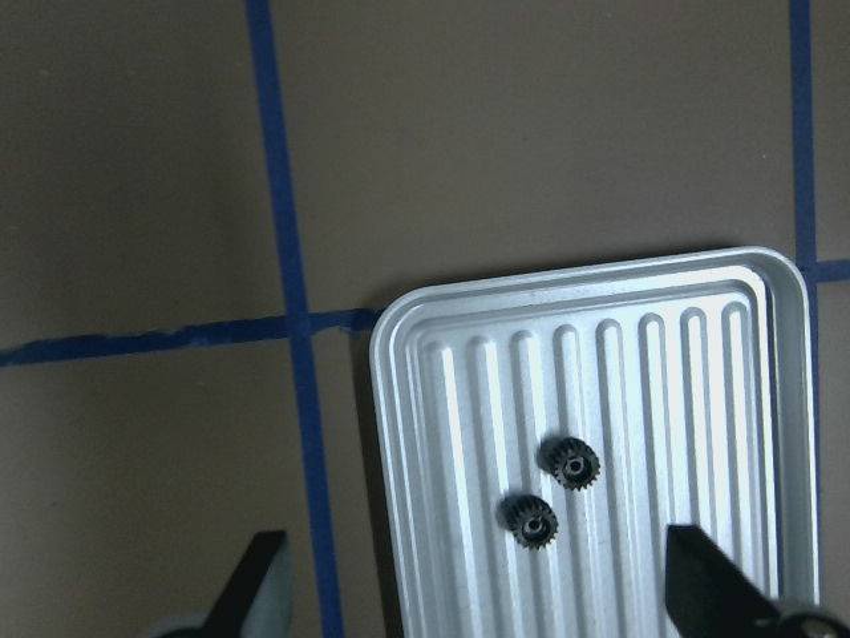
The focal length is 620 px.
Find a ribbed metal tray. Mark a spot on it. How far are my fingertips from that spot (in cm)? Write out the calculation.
Where the fingertips would meet: at (473, 541), depth: about 16.0 cm
Ribbed metal tray: at (668, 362), depth: about 29.1 cm
Forward = object depth - fingertip depth = 29.1 - 16.0 = 13.1 cm
Right of the fingertips: about 10.2 cm
Down from the fingertips: about -3.7 cm
Total distance = sqrt(forward^2 + right^2 + down^2) = sqrt(13.1^2 + 10.2^2 + (-3.7)^2) = 17.0 cm
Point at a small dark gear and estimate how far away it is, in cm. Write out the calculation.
Location: (529, 517)
Edges: (518, 496), (543, 545)
Apparent span = sqrt((543 - 518)^2 + (545 - 496)^2) = 55 px
Physical span: about 2.6 cm
Distance from the camera = focal length * physical span / apparent span = 620 * 2.6 / 55 = 29.3 cm
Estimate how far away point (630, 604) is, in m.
0.30
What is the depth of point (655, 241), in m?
0.29
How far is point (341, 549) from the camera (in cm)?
28.9
